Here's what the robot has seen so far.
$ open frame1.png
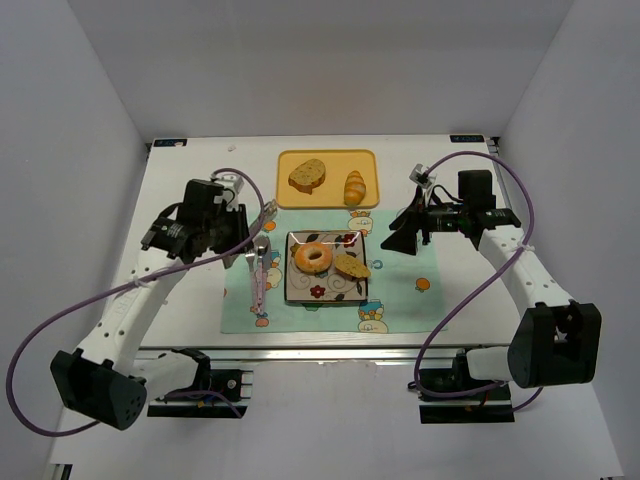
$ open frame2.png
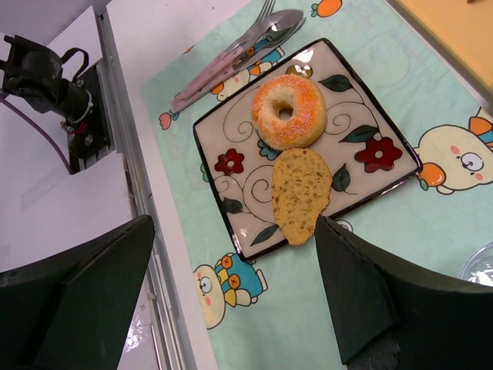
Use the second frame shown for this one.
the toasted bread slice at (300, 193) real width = 0.058 metres
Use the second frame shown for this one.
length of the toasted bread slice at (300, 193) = 0.101 metres
